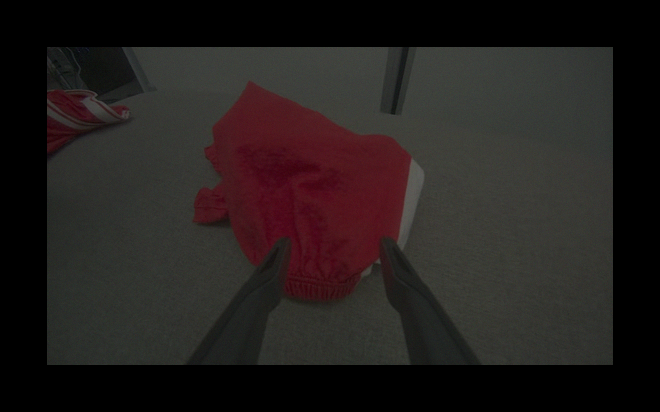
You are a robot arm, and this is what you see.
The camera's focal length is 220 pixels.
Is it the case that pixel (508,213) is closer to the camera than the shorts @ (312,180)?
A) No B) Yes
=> A
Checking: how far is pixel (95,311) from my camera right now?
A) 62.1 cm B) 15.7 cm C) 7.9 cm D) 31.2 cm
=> B
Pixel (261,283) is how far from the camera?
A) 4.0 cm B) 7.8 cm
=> B
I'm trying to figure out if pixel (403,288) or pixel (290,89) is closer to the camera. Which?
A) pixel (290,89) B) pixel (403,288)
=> B
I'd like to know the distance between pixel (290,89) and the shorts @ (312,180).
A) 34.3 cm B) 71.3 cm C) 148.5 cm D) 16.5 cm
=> B
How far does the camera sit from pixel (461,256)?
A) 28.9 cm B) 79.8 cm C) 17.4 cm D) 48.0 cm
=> C
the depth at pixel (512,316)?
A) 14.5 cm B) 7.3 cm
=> A
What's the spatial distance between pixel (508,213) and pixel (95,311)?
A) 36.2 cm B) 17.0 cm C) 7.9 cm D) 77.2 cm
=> A
